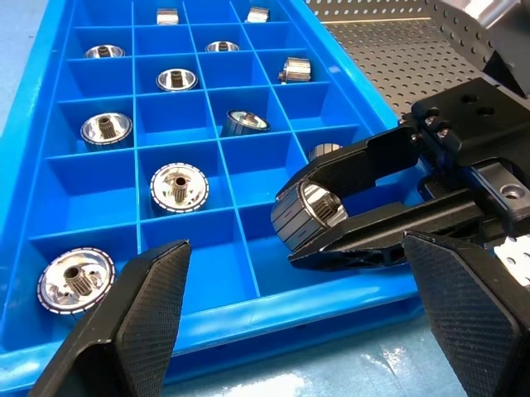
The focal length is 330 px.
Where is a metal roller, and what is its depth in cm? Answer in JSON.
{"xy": [308, 208], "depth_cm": 14.2}
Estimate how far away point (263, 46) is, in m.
0.311
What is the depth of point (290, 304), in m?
0.135
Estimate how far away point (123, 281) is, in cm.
7.3
